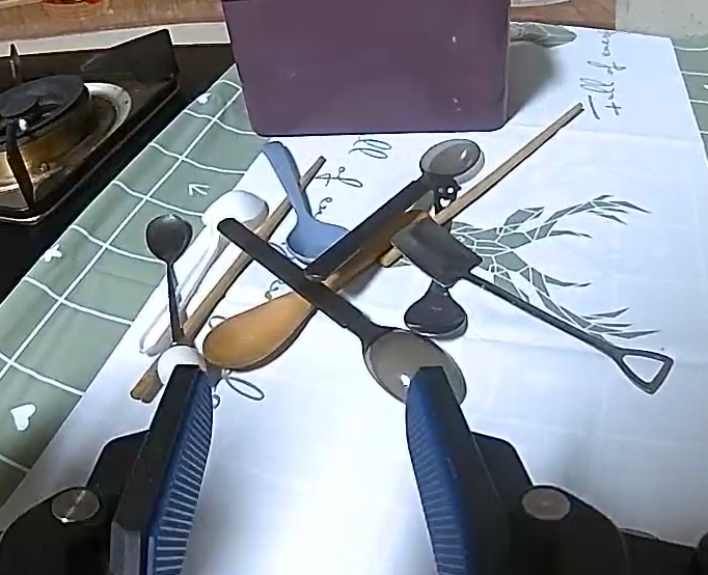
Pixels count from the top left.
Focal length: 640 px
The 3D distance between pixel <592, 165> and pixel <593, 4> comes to 0.230 m.
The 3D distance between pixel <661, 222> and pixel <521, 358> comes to 0.130 m.
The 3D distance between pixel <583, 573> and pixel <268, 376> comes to 0.228 m.
